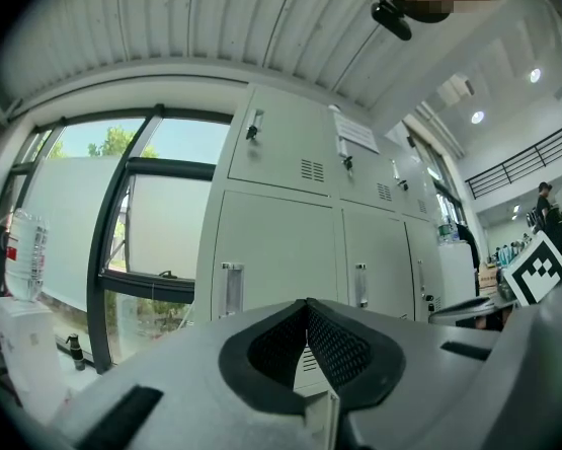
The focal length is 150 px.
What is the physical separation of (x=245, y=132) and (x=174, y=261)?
39.78 inches

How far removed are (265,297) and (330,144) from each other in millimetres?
472

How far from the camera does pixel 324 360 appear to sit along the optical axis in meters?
0.075

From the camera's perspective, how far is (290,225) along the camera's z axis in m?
0.326

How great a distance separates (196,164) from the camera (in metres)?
1.016

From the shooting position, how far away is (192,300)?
0.792 meters

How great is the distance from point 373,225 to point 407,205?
26.3 cm

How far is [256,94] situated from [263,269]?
1.790ft

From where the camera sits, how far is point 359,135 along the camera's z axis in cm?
51.8

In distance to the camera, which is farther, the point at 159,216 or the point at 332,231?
the point at 159,216

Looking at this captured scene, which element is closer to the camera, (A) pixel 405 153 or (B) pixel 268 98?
(B) pixel 268 98

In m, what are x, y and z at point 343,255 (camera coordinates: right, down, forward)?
(0.148, 0.074, 0.339)

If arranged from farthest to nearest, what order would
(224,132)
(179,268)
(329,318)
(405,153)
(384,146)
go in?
1. (224,132)
2. (179,268)
3. (405,153)
4. (384,146)
5. (329,318)

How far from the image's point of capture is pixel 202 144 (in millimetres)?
1162

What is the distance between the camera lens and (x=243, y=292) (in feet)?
0.866

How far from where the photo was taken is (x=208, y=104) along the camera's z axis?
1.149 meters

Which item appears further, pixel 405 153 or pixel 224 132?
pixel 224 132

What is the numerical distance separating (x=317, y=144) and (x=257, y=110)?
211mm

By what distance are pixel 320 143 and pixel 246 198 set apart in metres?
0.299

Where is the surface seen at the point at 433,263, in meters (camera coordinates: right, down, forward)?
(0.628, 0.162, 0.444)

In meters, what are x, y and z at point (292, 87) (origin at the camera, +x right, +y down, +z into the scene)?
(0.065, -1.206, 1.073)

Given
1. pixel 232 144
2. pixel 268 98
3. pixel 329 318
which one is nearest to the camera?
pixel 329 318

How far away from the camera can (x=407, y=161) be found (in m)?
0.605
